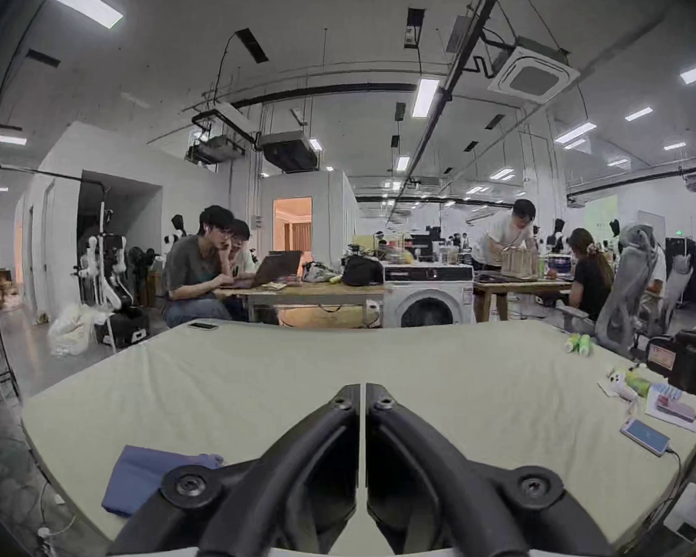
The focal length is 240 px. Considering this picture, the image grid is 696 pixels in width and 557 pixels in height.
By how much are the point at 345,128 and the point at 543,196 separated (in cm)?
639.2

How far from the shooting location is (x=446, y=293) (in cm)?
145.0

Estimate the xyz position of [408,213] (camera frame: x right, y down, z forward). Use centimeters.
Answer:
(219.5, -235.5, 844.2)

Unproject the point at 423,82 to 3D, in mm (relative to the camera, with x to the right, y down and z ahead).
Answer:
(1071, -2862, 2687)

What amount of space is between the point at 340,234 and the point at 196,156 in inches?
171.66

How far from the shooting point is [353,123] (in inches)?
267.88

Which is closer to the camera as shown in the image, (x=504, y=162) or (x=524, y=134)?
(x=524, y=134)

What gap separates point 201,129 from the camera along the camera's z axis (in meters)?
4.582

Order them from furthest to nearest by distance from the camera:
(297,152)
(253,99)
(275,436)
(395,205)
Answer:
1. (395,205)
2. (297,152)
3. (253,99)
4. (275,436)

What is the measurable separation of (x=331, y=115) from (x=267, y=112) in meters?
1.953

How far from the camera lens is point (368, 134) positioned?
24.369 feet

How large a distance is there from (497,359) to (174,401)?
100.7 cm

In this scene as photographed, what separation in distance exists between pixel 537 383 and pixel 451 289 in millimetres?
952

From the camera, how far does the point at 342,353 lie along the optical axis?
0.883m

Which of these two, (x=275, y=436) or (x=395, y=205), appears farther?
(x=395, y=205)

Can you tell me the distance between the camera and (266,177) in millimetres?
6226

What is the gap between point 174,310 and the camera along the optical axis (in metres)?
1.277

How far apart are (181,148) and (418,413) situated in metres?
7.023

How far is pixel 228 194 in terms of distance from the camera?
18.801ft

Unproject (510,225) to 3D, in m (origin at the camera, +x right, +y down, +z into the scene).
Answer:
(1.455, -0.483, 1.841)

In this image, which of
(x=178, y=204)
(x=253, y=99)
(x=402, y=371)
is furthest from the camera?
(x=178, y=204)

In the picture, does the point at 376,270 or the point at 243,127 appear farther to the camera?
the point at 243,127

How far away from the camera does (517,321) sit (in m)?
1.134
